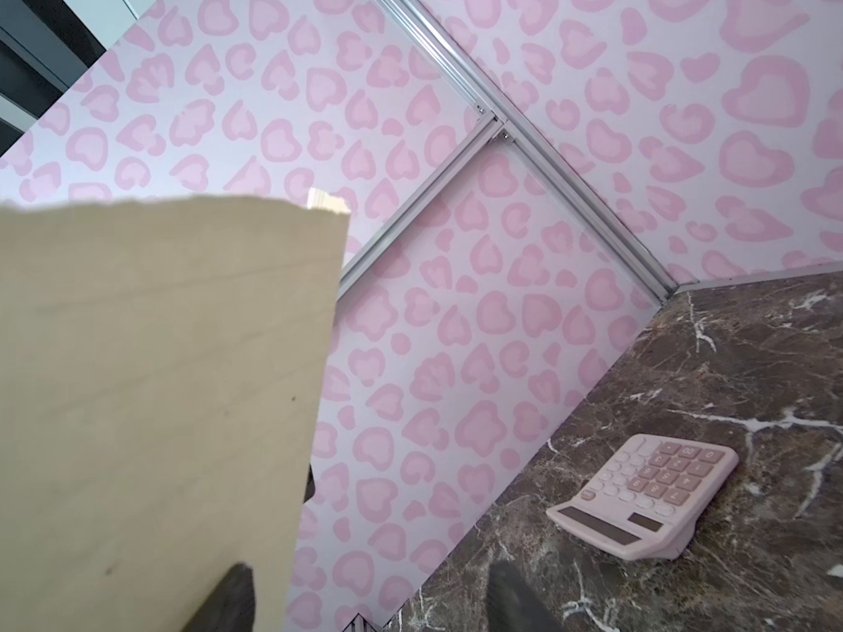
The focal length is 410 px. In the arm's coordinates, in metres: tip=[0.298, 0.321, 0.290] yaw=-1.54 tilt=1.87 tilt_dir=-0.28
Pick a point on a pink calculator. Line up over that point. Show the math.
Pink calculator: pixel (645, 497)
Where the gripper would land: below the picture
Error right in the picture: about 0.104 m
Error up in the picture: about 0.287 m
Picture right, in the arm's axes = (cos(yaw), sin(yaw)) = (cos(-1.54), sin(-1.54)) = (0.031, -1.000)
Picture up, in the arm's axes = (-sin(yaw), cos(yaw)) = (1.000, 0.031)
Move = error right * picture right + error up * picture up = 0.104 * (0.031, -1.000) + 0.287 * (1.000, 0.031) = (0.290, -0.095) m
Target = tip + move = (0.298, 0.321) + (0.290, -0.095) = (0.588, 0.226) m
Distance to move = sqrt(0.290^2 + (-0.095)^2) = 0.305 m
Already lined up (within 0.02 m)? 0.305 >= 0.02, so no
